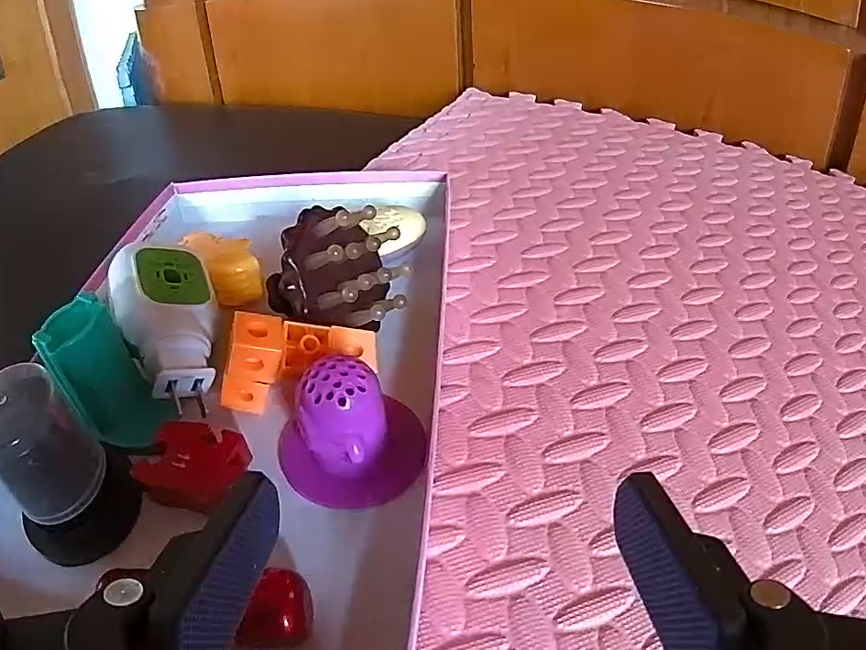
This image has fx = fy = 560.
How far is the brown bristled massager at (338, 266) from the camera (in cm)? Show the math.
Real size ≈ 5.1 cm
Edges: (330, 326), (347, 210)
Apparent size = √((347 − 330)² + (326 − 210)²) = 117 px
Depth = focal length × real size ÷ apparent size = 560 × 5.1 ÷ 117 = 24.4 cm
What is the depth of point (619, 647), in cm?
15.5
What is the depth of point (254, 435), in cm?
21.9
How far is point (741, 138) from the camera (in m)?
0.456
